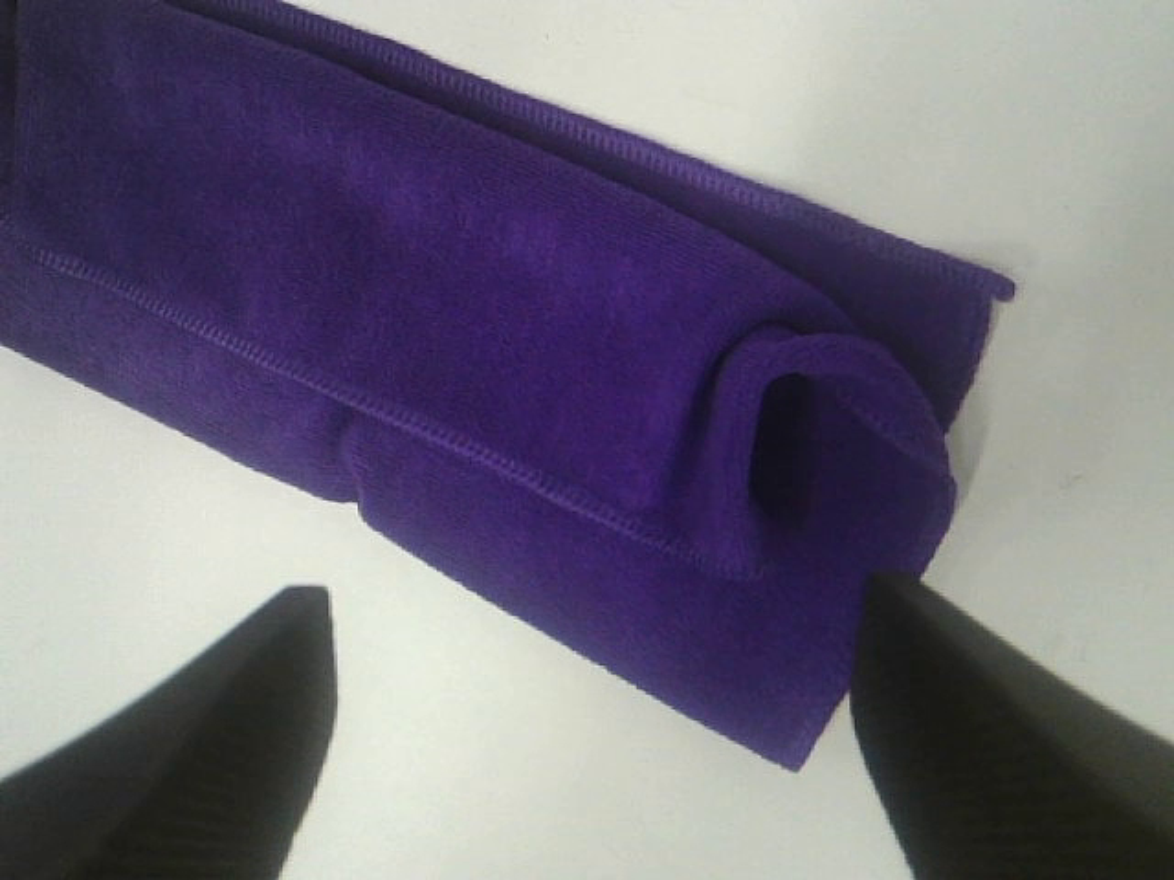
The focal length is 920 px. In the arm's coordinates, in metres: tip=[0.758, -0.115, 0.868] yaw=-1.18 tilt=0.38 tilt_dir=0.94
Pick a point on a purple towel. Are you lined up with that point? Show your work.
Purple towel: at (459, 312)
Going straight down, the gripper lands at: (673, 508)
Gap right in the image ≈ -0.060 m
Gap up in the image ≈ 0.053 m
Image right, in the arm's axes = (cos(yaw), sin(yaw)) = (cos(-1.18), sin(-1.18)) = (0.381, -0.925)
Image up, in the arm's axes = (-sin(yaw), cos(yaw)) = (0.925, 0.381)
Move = gap right · image right + gap up · image up = -0.060 · (0.381, -0.925) + 0.053 · (0.925, 0.381) = (0.026, 0.076) m
New position = tip + move = (0.758, -0.115) + (0.026, 0.076) = (0.784, -0.039) m
Length of the move = √(0.026² + 0.076²) = 0.080 m
Lined up (within 0.02 m)? 0.080 ≥ 0.02, so no
